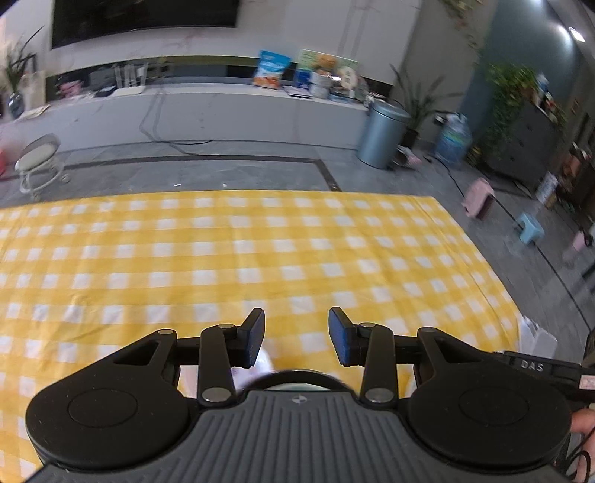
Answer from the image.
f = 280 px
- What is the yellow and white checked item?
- It is a gingham cloth covering a table.
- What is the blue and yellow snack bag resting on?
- The snack bag is on the long white ledge below the television.
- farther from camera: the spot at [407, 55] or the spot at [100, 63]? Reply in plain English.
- Looks like the spot at [407, 55].
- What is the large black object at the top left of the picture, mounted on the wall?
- It is a flat-screen television.
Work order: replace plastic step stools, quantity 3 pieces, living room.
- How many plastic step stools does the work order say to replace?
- The work order says to replace 3 pieces.
